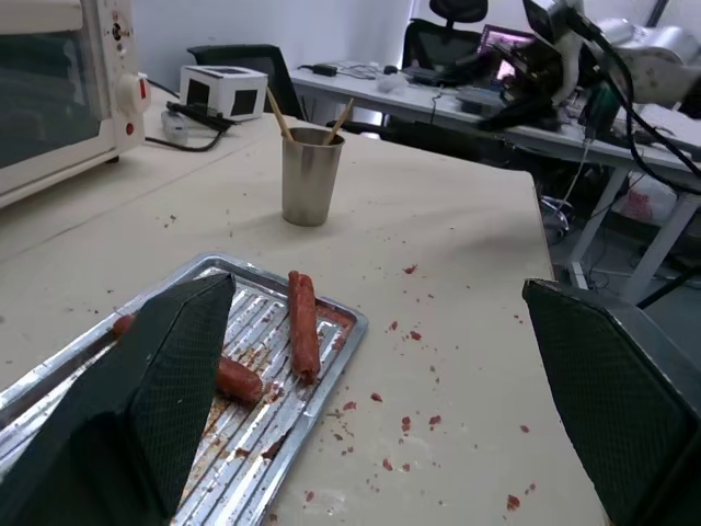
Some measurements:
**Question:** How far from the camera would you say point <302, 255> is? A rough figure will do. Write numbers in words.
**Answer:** thirty-nine centimetres

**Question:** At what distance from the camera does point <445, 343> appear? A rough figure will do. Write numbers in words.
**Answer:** thirty-one centimetres

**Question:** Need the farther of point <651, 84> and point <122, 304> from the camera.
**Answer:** point <651, 84>

